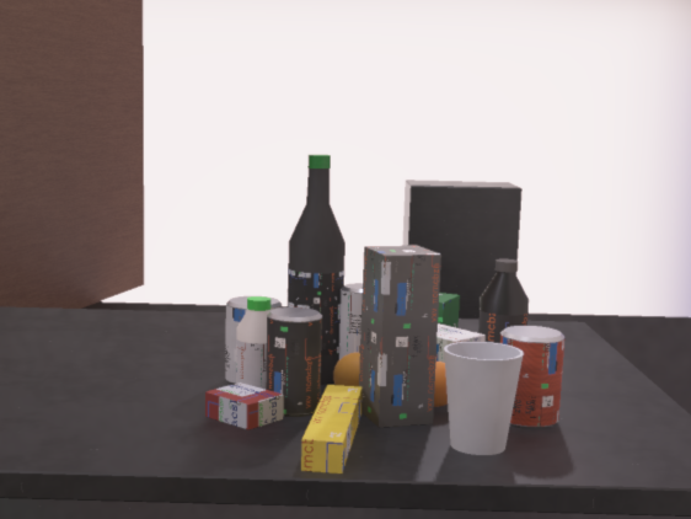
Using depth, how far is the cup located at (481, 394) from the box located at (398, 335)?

14 cm

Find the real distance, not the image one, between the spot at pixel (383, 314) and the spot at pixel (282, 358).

13 cm

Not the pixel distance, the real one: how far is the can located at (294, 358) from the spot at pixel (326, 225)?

22 cm

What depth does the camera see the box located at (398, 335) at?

124 cm

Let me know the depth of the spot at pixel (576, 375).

152 cm

